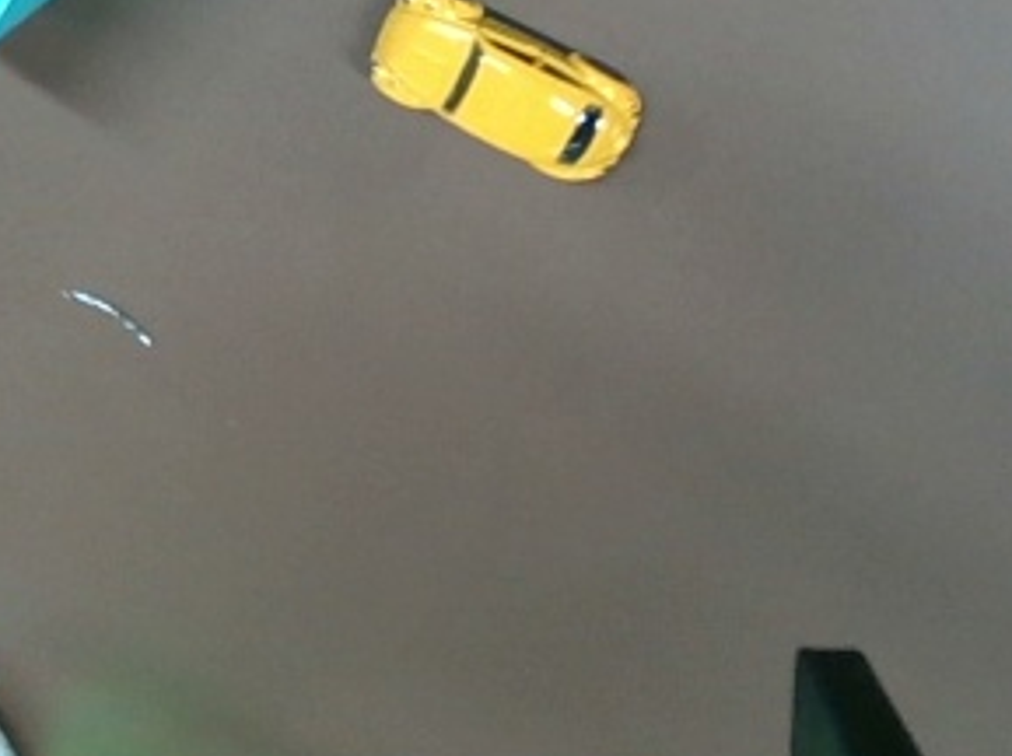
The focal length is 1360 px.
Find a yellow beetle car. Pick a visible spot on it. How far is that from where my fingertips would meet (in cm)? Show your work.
Where the fingertips would meet: pixel (395, 720), depth ~ 16.4 cm
Yellow beetle car: pixel (456, 61), depth ~ 52.4 cm
Ahead = object depth - fingertip depth = 52.4 - 16.4 = 36.0 cm
Right of the fingertips ~ 0.1 cm
Down from the fingertips ~ -11.8 cm
Straight-line distance = sqrt(ahead**2 + right**2 + down**2) = sqrt(36.0**2 + 0.1**2 + (-11.8)**2) = 37.9 cm
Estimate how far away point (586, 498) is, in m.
0.606
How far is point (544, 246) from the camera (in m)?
0.569
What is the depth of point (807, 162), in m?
0.550
